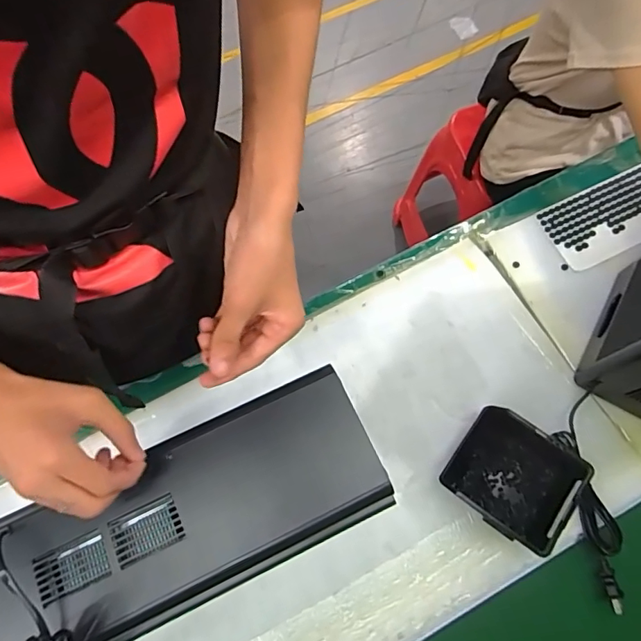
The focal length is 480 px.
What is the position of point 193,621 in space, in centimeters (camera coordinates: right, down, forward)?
(-14.7, 35.0, 56.4)

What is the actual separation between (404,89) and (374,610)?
5.812 ft

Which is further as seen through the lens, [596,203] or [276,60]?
[596,203]

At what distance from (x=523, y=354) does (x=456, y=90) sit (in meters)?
1.338

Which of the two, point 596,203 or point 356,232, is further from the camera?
point 356,232

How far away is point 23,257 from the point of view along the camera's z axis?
1.054 ft

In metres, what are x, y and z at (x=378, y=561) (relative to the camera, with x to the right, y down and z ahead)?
(0.070, 0.292, 0.587)

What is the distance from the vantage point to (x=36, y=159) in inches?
10.06

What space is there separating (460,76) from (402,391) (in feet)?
4.861

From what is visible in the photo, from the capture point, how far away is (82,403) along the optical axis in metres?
0.372

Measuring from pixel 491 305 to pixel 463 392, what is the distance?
0.443 feet

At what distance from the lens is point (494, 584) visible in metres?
0.565

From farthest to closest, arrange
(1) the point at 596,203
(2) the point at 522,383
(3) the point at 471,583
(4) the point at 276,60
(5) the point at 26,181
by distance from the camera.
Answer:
(1) the point at 596,203, (2) the point at 522,383, (3) the point at 471,583, (4) the point at 276,60, (5) the point at 26,181

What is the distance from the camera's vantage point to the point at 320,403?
459 mm

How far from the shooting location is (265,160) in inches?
13.91

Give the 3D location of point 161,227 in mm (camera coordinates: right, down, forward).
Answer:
(-114, -67, 349)

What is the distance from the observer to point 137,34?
9.10 inches

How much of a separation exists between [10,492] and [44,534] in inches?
10.04

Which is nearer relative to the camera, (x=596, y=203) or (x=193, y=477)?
(x=193, y=477)

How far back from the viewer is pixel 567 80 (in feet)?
2.581

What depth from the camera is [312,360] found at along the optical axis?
66.0 cm

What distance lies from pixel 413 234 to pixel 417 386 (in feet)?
2.771

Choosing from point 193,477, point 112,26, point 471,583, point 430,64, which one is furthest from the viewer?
point 430,64
